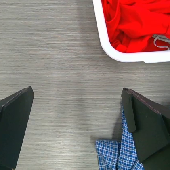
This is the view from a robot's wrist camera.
the blue checked cloth at [120, 154] L/R:
right
axial distance tip to the red garment at [144, 8]:
15.1 centimetres
the red garment at [144, 8] sideways distance from gripper:
right by 10.1 centimetres
